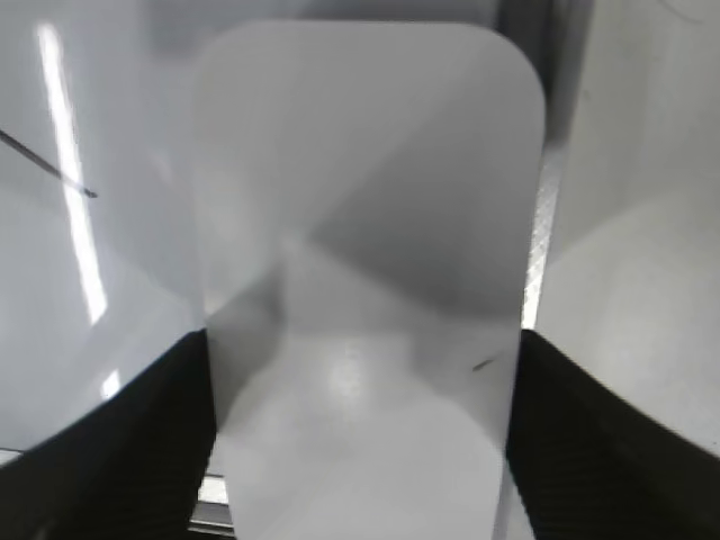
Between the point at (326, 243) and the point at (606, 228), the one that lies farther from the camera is the point at (606, 228).
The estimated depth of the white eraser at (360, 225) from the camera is 9.7 centimeters.
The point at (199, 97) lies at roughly 9.4 centimeters from the camera.
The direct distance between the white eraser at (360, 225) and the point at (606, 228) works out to 6.4 centimeters.
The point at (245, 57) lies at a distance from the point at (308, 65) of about 1.1 centimeters.
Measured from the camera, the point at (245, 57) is 9.1 centimeters away.
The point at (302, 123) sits 9.3 centimeters from the camera.
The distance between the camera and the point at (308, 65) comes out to 9.0 centimeters.
